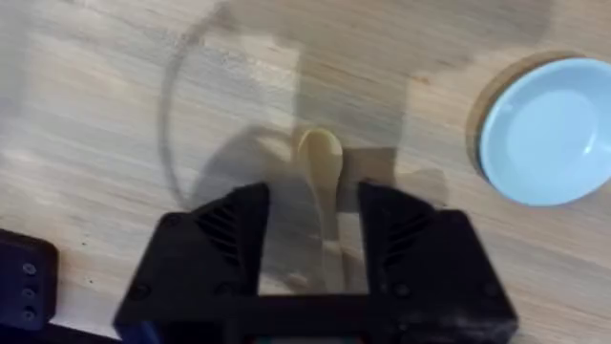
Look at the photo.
pixel (24, 270) distance to camera:
22.1 cm.
pixel (136, 117) ↔ pixel (236, 177) distance:
6.4 cm.
pixel of the light-blue plate:
(548, 129)
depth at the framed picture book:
Not visible.
range to the spoon:
19.9 cm.
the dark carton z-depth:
Not in the image.
table position in the image:
(86, 134)
